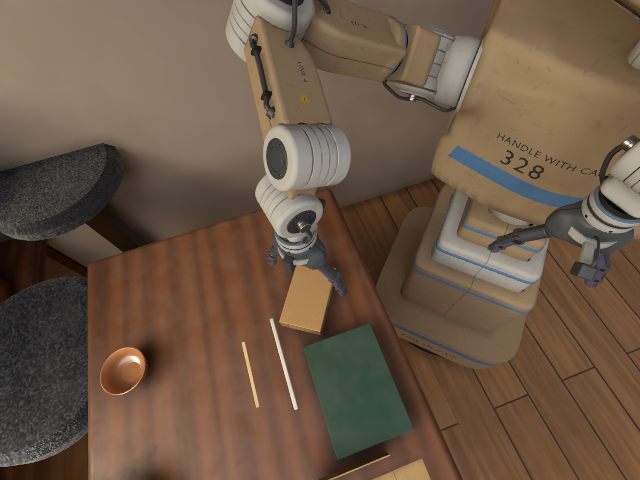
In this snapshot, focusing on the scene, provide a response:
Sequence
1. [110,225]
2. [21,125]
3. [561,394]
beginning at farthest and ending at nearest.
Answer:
[561,394], [110,225], [21,125]

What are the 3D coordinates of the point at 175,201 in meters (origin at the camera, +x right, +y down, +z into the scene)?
(-0.525, -0.140, 1.210)

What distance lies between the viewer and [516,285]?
2.838ft

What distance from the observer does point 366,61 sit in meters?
0.488

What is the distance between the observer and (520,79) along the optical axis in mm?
490

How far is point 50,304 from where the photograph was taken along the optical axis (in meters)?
0.704

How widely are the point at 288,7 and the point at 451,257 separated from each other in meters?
0.717

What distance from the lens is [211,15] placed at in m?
0.753

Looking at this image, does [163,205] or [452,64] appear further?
[163,205]

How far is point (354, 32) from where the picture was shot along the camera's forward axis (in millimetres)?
445

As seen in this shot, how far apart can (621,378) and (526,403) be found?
1.202 feet

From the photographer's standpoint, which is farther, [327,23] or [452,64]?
[452,64]

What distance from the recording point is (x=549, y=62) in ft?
1.497

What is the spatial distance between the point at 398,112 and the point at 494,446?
1.206m

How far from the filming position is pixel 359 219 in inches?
62.50

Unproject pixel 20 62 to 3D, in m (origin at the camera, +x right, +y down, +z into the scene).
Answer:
(-0.637, -0.378, 0.708)

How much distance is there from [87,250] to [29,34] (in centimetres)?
81.1

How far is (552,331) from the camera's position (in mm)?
1297

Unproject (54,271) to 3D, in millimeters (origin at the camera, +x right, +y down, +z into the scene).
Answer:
(-1047, 124, 1313)

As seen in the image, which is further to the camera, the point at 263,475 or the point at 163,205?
the point at 163,205

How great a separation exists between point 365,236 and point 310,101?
3.969ft

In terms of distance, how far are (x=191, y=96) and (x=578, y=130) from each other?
2.829 ft

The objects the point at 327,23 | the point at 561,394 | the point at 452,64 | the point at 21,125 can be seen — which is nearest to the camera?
the point at 327,23
